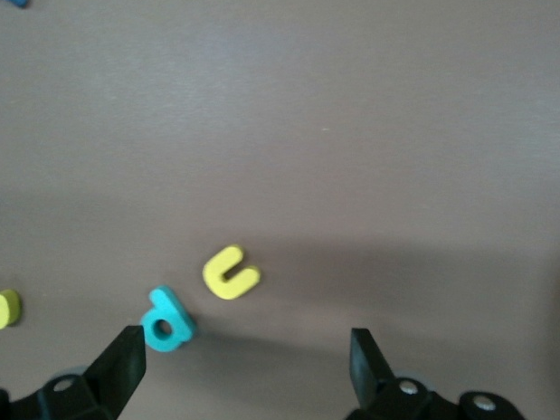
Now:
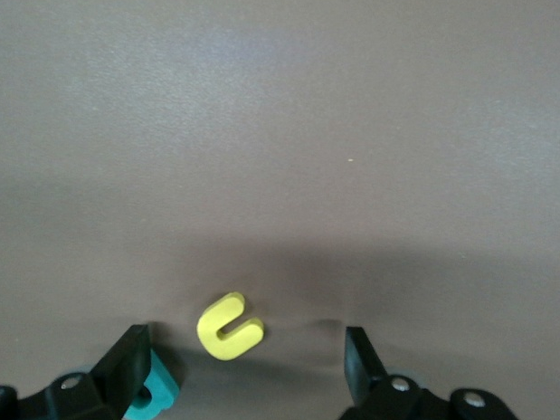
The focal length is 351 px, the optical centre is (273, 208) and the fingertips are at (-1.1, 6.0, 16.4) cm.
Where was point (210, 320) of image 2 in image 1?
[214, 267]
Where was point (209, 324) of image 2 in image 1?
[213, 270]
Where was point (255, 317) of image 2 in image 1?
[253, 265]
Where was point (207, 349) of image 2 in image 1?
[213, 291]
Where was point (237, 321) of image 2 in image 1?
[237, 268]
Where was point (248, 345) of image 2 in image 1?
[247, 286]
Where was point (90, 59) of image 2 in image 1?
[107, 57]
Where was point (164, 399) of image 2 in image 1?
[182, 333]
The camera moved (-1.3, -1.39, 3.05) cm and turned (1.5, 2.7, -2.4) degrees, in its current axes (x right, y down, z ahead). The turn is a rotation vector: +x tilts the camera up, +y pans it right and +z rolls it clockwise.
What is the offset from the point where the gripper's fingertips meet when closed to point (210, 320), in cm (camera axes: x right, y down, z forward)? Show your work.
Match in image 1: (214, 267)
Lens distortion: small
Corrected for the turn = (214, 267) rotated by (-1.5, -2.7, 2.4) degrees = (194, 274)
Shift in y = 274 - 320 = -46 px
Pixels from centre = 274 - 208 = 66 px
Depth = (focal length * move down - pixels from centre * move ahead) / shift = (351 * (-1.39) - 66 * 3.05) / (-46) = (-487.89 - 201.3) / (-46) = -689.19 / (-46) = 15.0 cm
Right of the camera = (x - centre x) * depth / focal length = (210 - 273) * 15.0 / 351 = -2.7 cm
Down from the camera = (y - centre y) * depth / focal length = (320 - 208) * 15.0 / 351 = 4.8 cm
Offset = (right, down, depth) - fingertips = (-2.7, 4.8, 15.0) - (-1.1, 6.0, 16.4) = (-1.6, -1.2, -1.4) cm
Between the fingers? maybe
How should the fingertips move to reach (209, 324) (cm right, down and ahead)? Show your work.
Match in image 1: (213, 270)
Lens distortion: small
Corrected for the turn = (213, 270) rotated by (-1.5, -2.7, 2.4) degrees = (193, 277)
Shift in y = 277 - 324 = -47 px
Pixels from centre = 277 - 208 = 69 px
Depth = (focal length * move down - pixels from centre * move ahead) / shift = (351 * (-1.39) - 69 * 3.05) / (-47) = (-487.89 - 210.45) / (-47) = -698.34 / (-47) = 14.9 cm
Right of the camera = (x - centre x) * depth / focal length = (209 - 273) * 14.9 / 351 = -2.7 cm
Down from the camera = (y - centre y) * depth / focal length = (324 - 208) * 14.9 / 351 = 4.9 cm
Offset = (right, down, depth) - fingertips = (-2.7, 4.9, 14.9) - (-1.1, 6.0, 16.4) = (-1.6, -1.1, -1.5) cm
Between the fingers? maybe
